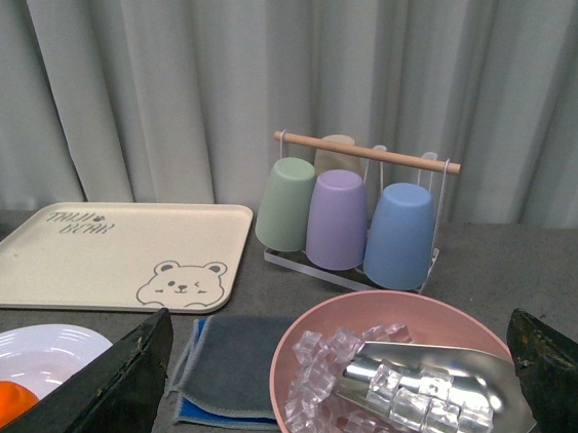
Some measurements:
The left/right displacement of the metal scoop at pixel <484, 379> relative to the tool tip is 133 millimetres right.
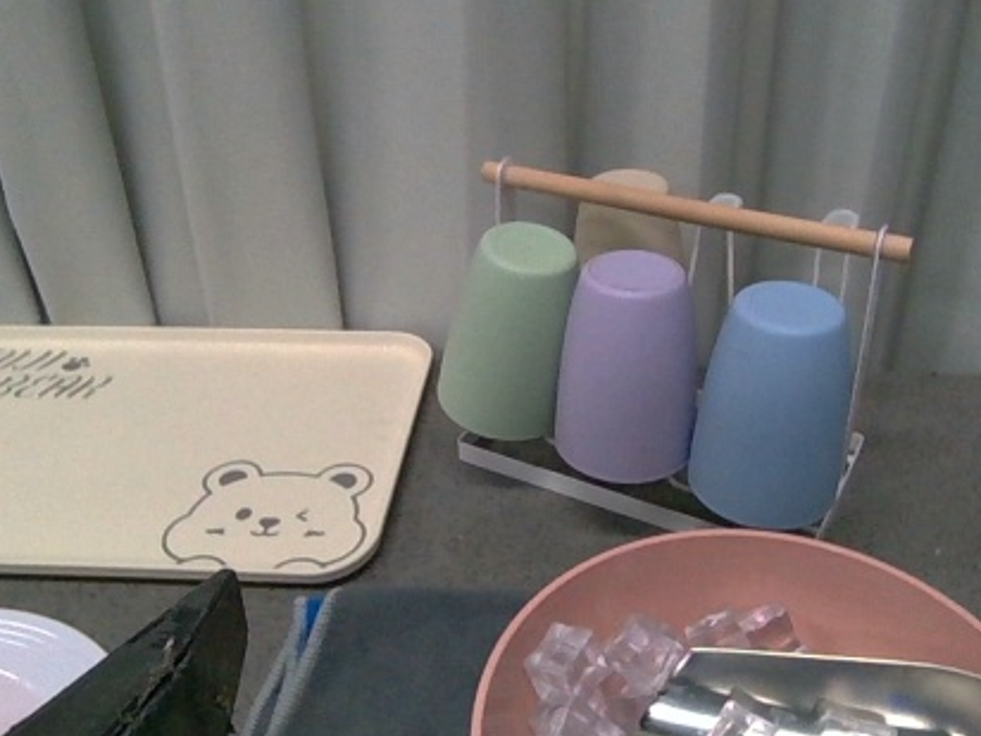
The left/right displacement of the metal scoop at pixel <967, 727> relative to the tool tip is 133 millimetres right.
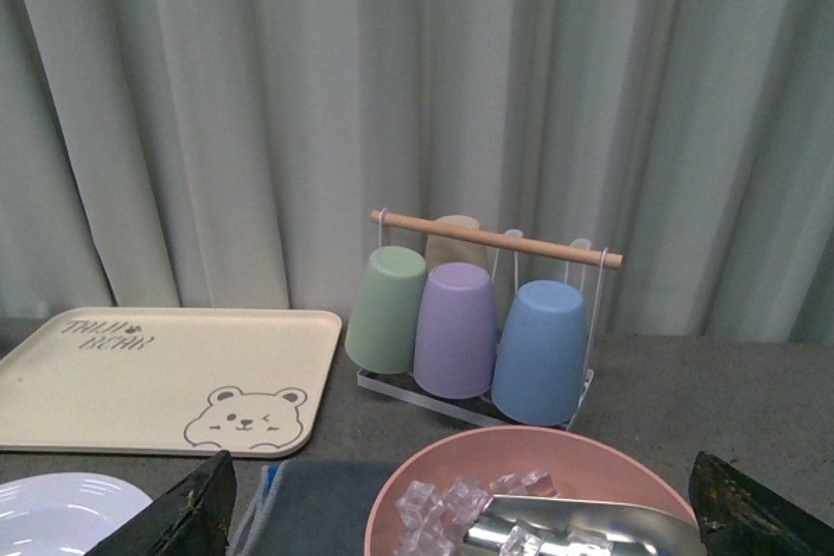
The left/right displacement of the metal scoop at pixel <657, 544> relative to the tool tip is 132 millimetres right.
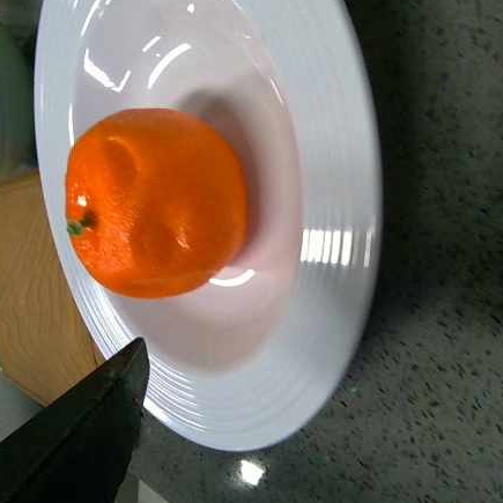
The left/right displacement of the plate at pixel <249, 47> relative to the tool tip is 23 millimetres left.
